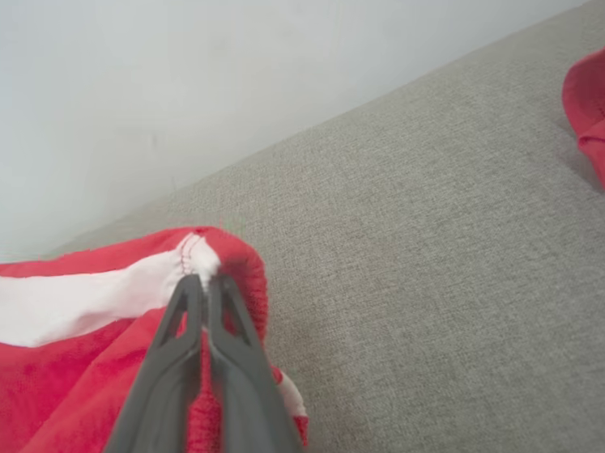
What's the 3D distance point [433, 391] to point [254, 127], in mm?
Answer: 394 mm
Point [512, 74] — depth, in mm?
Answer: 284 mm
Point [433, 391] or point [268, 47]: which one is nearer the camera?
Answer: point [433, 391]
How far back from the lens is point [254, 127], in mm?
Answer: 482 mm
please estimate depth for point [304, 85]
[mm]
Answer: 466 mm
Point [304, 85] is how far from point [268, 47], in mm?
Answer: 57 mm
